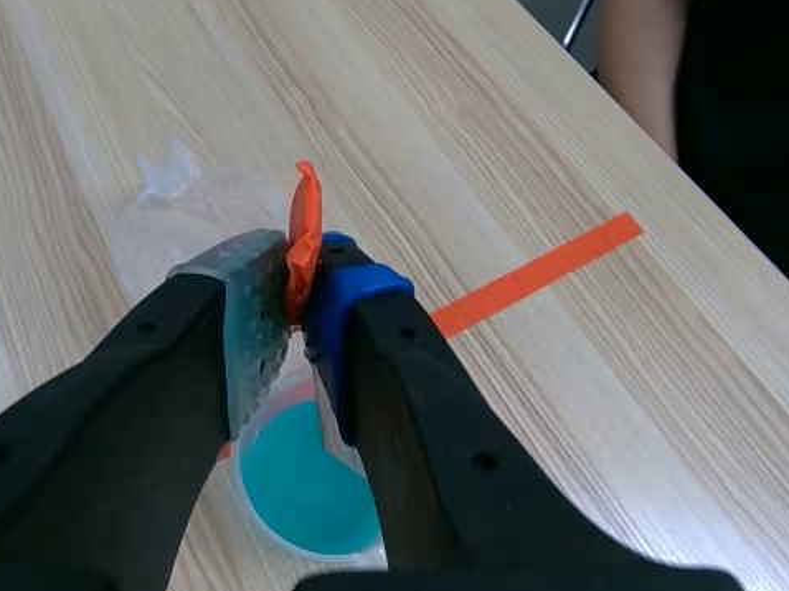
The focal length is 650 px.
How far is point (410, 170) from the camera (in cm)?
48.2
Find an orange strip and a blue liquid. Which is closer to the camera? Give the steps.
Orange strip: pixel (500, 294), depth ≈ 43.6 cm
Blue liquid: pixel (306, 494), depth ≈ 35.5 cm
Comparison: 35.5 < 43.6
Closer: blue liquid
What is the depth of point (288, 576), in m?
0.345
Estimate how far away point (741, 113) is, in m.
0.568
